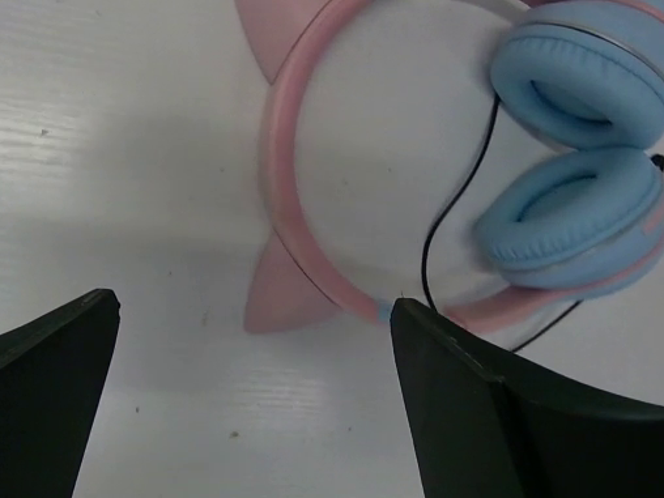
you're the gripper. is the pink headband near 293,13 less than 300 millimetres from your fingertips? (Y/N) Y
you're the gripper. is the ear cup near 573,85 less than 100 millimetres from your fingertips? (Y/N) N
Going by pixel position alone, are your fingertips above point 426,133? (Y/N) N
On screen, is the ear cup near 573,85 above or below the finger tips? above
